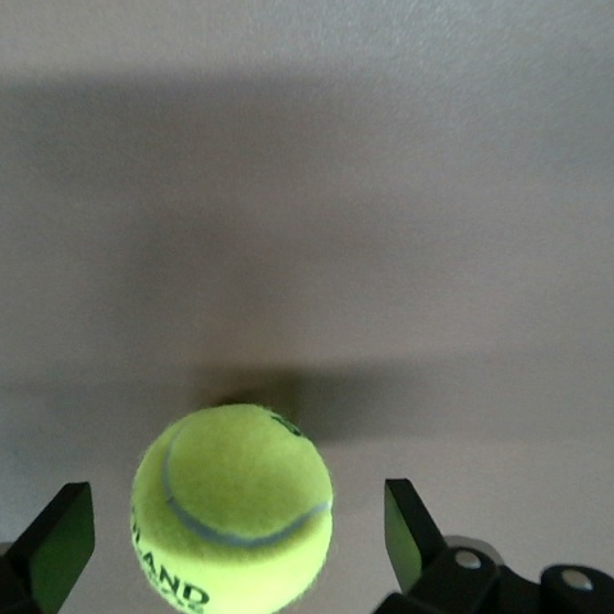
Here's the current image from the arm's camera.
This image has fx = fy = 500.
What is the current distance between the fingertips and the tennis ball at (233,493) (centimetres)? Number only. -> 2
